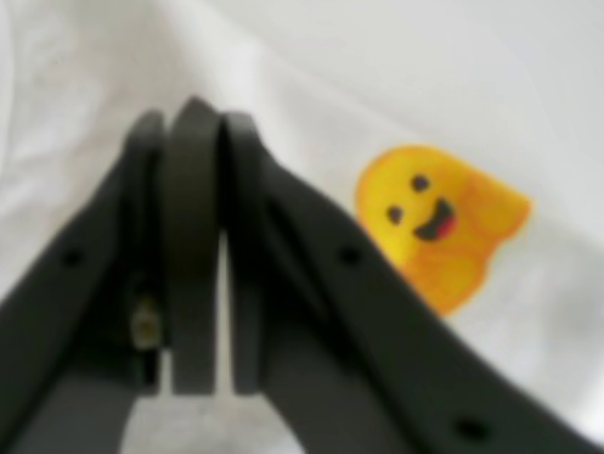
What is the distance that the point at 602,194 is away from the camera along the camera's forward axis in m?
0.180

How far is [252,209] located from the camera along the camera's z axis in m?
0.092

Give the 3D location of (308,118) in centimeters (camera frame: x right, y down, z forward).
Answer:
(0.1, -3.1, 18.9)

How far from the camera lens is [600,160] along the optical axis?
181 mm

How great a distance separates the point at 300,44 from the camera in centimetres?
19.7

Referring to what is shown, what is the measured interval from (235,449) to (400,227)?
0.073m

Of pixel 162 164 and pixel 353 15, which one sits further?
pixel 353 15

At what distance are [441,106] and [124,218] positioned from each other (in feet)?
0.397

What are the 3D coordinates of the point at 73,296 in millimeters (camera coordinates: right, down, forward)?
(-27, 8, 75)

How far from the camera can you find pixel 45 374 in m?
0.064

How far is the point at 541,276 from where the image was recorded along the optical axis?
0.573ft

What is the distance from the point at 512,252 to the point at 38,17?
0.155 metres

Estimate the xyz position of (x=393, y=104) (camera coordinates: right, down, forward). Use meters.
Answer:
(0.025, -0.035, 0.190)

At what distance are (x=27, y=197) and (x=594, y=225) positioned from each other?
15.7cm

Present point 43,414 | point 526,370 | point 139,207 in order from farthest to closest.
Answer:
point 526,370 > point 139,207 > point 43,414

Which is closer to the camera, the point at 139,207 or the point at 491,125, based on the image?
the point at 139,207

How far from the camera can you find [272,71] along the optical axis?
192mm

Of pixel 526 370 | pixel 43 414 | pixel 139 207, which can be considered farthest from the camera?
pixel 526 370

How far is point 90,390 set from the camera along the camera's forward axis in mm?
77

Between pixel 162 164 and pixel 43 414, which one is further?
pixel 162 164

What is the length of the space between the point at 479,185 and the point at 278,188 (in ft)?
0.317

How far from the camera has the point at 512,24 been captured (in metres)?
0.189

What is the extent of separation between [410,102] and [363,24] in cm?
2.7
